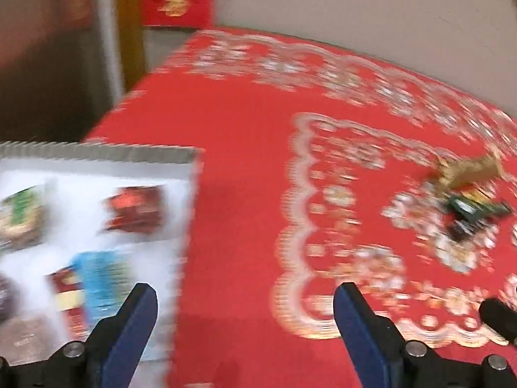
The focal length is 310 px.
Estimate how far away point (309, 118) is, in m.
0.365
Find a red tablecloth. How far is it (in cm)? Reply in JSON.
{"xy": [249, 179], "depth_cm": 28.7}
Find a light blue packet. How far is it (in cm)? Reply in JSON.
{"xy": [101, 278], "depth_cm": 17.7}
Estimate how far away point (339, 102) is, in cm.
40.4
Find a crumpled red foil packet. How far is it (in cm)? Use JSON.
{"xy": [133, 209], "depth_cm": 20.1}
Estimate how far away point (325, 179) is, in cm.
29.7
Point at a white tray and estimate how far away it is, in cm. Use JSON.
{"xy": [179, 225], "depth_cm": 24.0}
